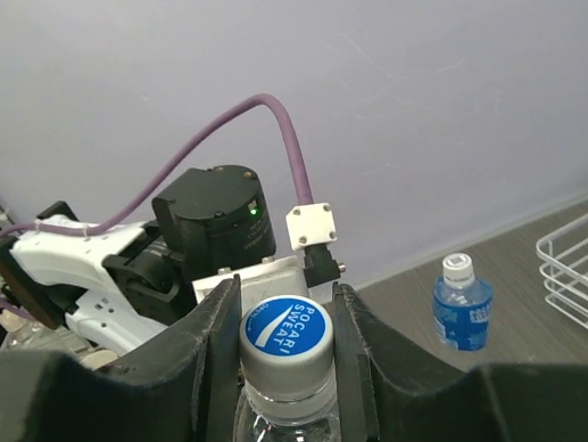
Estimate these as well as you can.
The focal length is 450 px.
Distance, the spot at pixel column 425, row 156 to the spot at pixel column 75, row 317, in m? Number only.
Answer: 0.581
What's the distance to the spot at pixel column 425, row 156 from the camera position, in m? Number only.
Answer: 0.759
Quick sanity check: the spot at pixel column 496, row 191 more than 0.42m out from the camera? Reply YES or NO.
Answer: YES
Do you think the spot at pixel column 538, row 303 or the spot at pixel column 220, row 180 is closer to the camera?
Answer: spot at pixel column 220, row 180
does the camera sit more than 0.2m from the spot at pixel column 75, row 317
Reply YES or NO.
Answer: YES
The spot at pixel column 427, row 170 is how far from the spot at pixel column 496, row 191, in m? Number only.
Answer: 0.160
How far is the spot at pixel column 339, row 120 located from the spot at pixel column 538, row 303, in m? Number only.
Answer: 0.393
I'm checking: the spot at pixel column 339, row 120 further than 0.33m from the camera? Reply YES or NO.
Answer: YES
